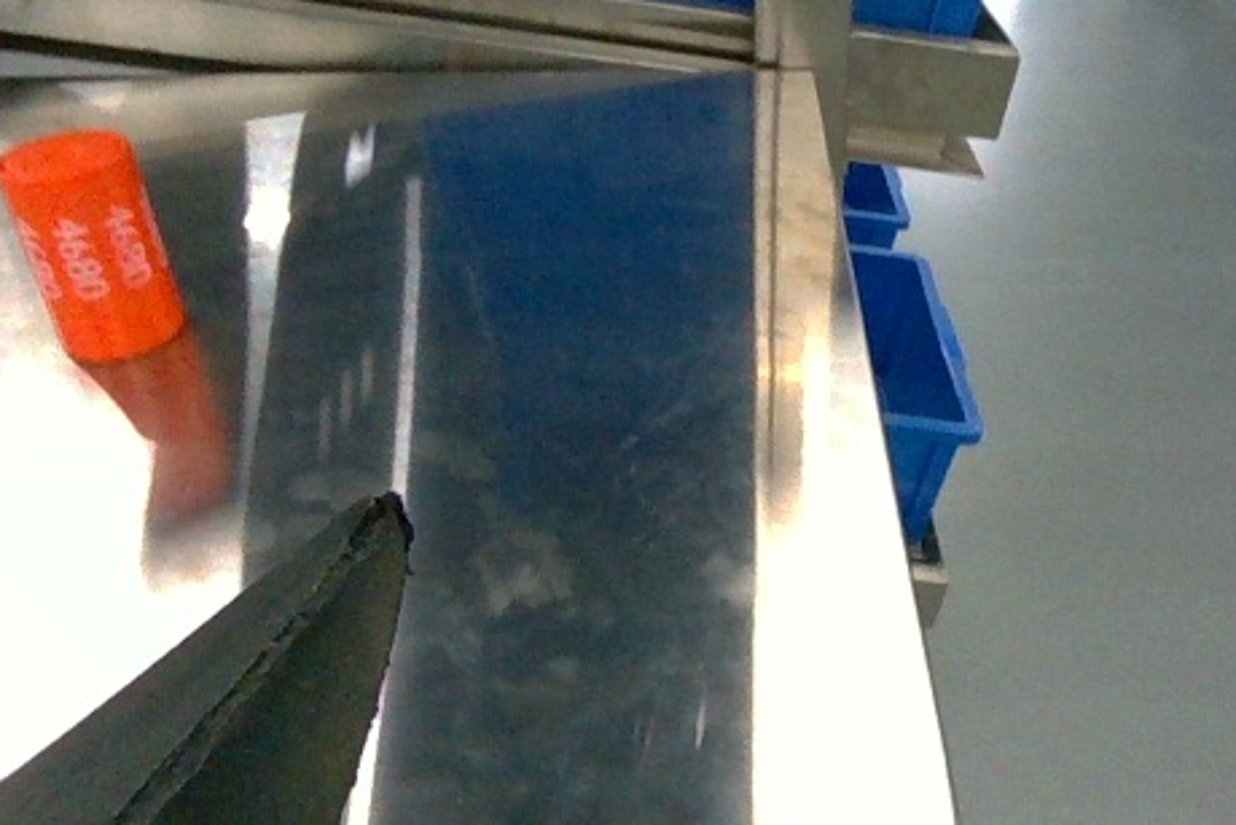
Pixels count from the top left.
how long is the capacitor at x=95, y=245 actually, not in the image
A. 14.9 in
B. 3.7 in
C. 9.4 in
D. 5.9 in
B.
